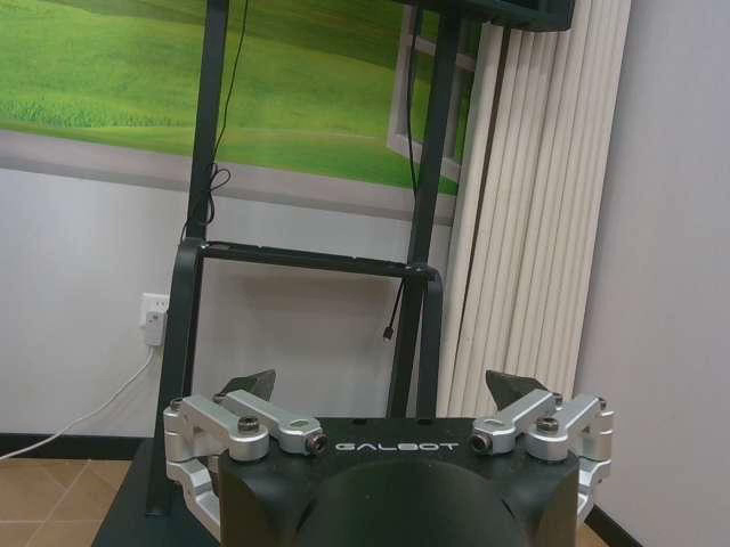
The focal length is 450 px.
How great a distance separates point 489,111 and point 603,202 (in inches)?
15.50

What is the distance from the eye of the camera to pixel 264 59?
3.466ft

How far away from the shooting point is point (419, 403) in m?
0.942

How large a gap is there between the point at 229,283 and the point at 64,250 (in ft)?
1.262

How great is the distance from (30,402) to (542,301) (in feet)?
4.204

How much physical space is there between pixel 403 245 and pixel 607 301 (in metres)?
0.533

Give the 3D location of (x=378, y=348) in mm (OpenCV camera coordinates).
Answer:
(55, 191, 1201)

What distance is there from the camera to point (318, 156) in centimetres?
111.1

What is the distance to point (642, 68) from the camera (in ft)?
3.437

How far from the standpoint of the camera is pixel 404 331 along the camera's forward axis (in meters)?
1.086

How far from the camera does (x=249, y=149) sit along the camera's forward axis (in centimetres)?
108.0

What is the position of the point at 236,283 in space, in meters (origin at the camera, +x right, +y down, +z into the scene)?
(-0.302, 0.014, 1.113)

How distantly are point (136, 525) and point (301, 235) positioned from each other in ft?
2.288

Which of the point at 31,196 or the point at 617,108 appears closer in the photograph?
the point at 31,196

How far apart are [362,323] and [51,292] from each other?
0.753 metres

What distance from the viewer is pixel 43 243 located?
3.368ft

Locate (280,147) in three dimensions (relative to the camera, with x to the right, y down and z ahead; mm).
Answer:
(-191, -320, 1092)

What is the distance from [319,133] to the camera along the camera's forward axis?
110.4 cm

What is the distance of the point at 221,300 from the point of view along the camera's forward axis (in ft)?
3.647
